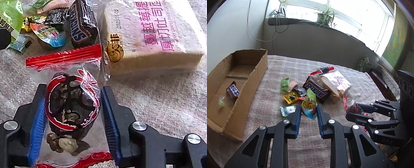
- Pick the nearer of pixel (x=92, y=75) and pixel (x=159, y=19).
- pixel (x=92, y=75)
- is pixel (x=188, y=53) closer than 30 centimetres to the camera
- yes
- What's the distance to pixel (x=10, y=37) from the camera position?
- 14 centimetres
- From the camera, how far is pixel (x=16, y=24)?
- 14 centimetres
